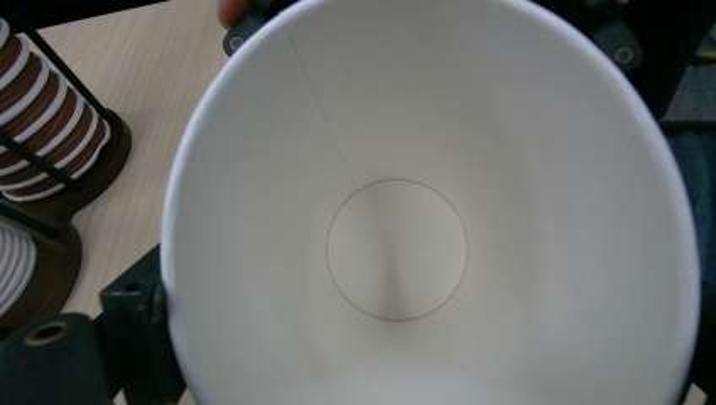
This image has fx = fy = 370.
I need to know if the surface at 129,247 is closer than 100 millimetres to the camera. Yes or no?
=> no
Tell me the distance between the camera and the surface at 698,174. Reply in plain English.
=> About 246 millimetres from the camera.
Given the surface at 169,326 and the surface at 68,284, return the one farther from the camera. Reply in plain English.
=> The more distant is the surface at 68,284.
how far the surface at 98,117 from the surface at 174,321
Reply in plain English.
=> They're about 278 millimetres apart.
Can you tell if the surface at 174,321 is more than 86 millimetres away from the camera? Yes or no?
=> no
